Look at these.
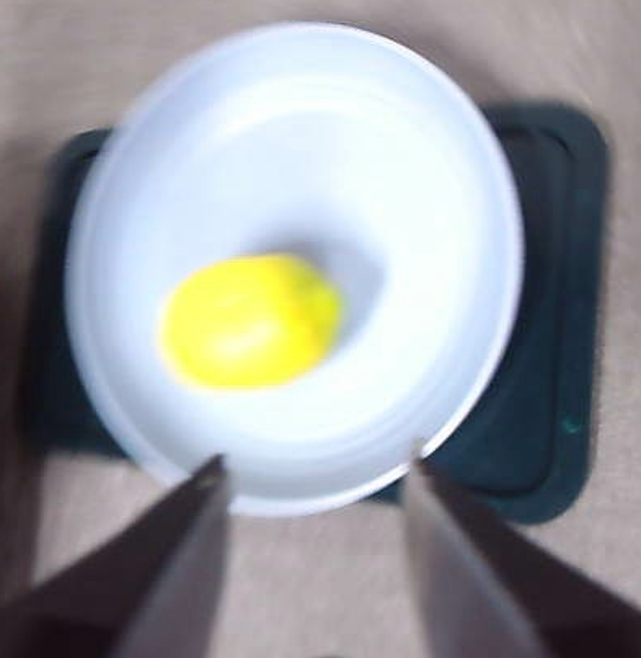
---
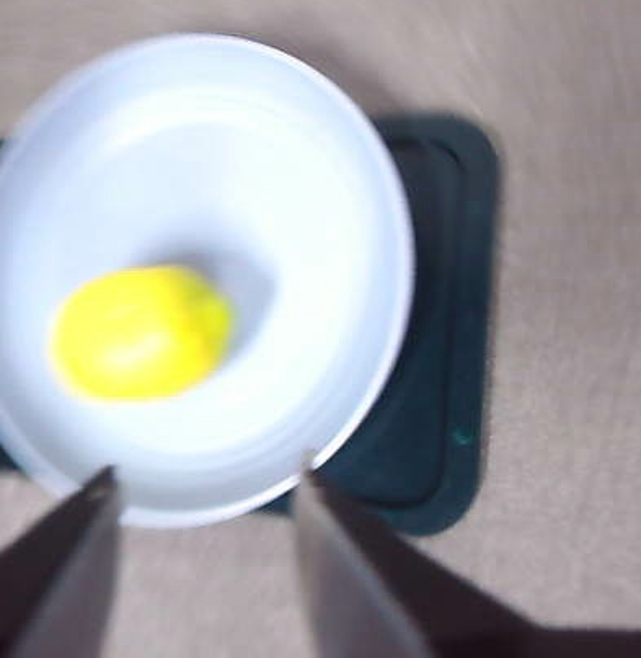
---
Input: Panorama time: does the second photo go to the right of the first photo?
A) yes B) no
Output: A
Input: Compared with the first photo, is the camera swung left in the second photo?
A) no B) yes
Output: A
